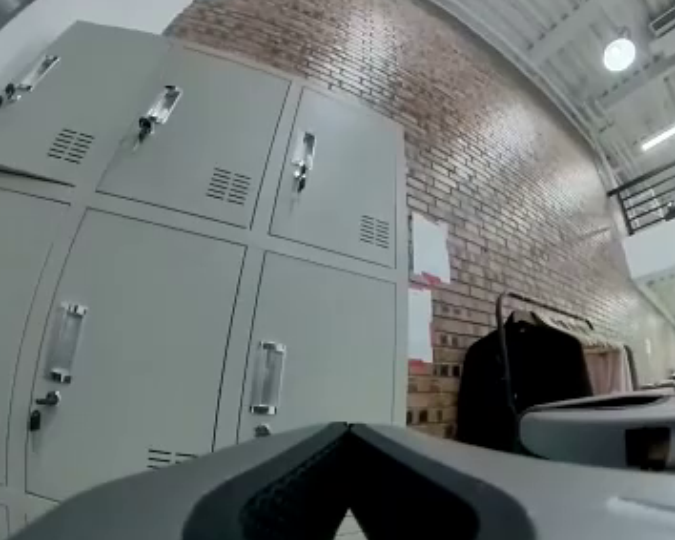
Prompt: how far away is the brick wall near x=460, y=161 from the camera in this shot
If it isn't there, say "skip".
Response: Approximately 1.56 m.

Prompt: Give the pixel coordinates of any lockers. If it isn't there, say "skip".
Response: x=166, y=313

Prompt: How far is the spot at x=174, y=460 from where the picture was taken?
Response: Approximately 0.31 m.

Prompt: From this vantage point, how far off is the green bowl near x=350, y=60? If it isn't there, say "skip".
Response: skip

Prompt: Pick the farther one: the spot at x=180, y=416 or the spot at x=536, y=52.
Response: The spot at x=536, y=52.

